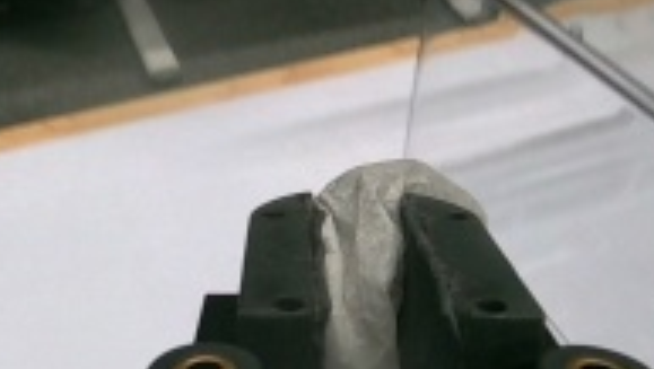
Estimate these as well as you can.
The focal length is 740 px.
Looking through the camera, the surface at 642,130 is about 189 millimetres away.
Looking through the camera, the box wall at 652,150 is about 188 millimetres away.
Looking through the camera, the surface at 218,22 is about 1652 millimetres away.
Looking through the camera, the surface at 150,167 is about 328 millimetres away.
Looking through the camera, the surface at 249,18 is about 1674 millimetres away.
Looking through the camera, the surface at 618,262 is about 211 millimetres away.
